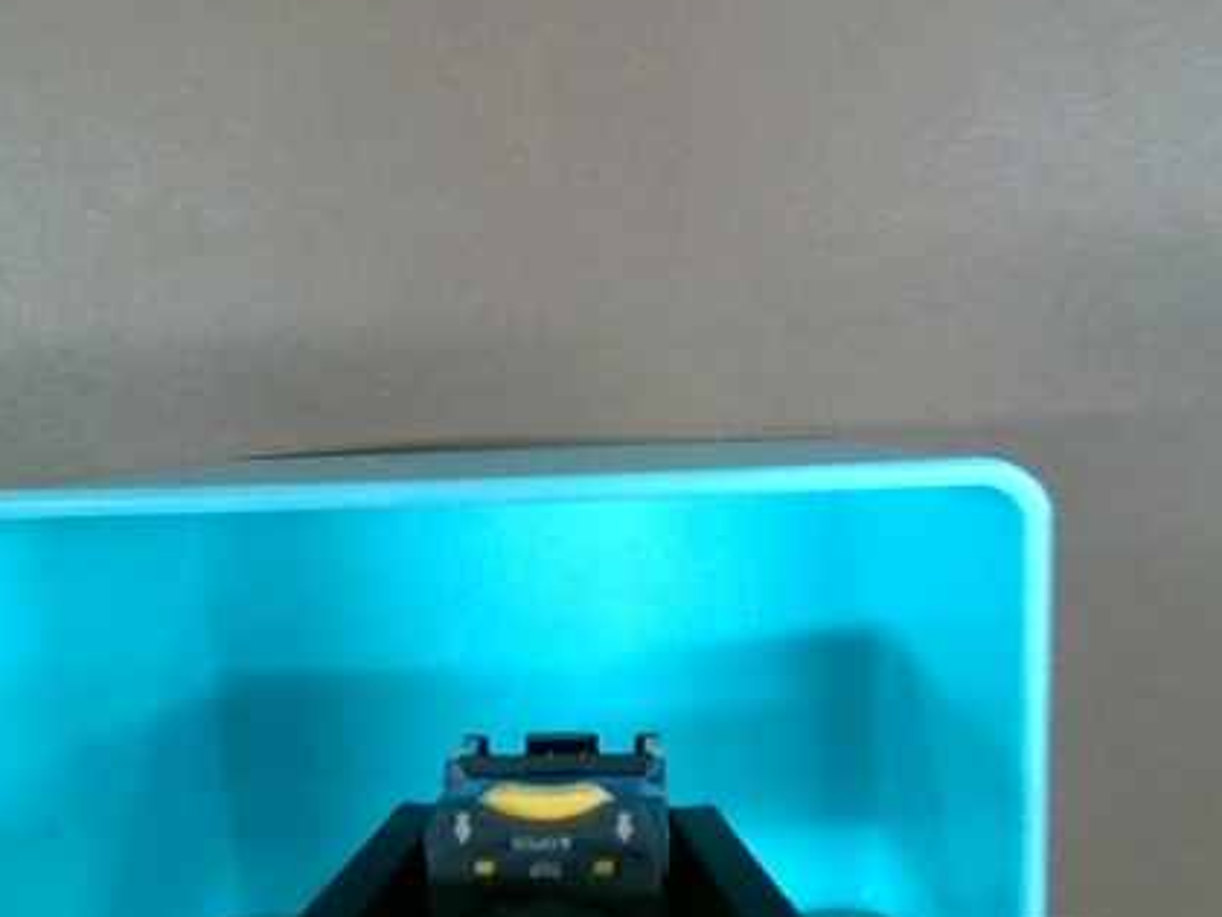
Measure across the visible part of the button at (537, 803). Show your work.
Real span ~ 1.4 cm
Opposite edges: (484, 803), (603, 803)
Span in the image = 603 - 484 = 119 px
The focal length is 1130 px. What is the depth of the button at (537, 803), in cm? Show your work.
Depth = focal length * real span / span in the image = 1130 * 1.4 / 119 = 13.3 cm
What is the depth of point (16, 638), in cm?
15.4
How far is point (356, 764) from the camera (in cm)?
21.3
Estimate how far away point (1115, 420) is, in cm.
20.6
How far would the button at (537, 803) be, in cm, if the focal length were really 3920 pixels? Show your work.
Depth = focal length * real span / span in the image = 3920 * 1.4 / 119 = 46.1 cm
